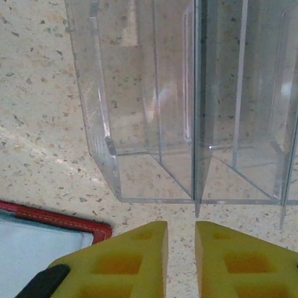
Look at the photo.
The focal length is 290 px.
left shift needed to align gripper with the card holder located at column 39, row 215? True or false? True.
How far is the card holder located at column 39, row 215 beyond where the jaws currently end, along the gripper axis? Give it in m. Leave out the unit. 0.060
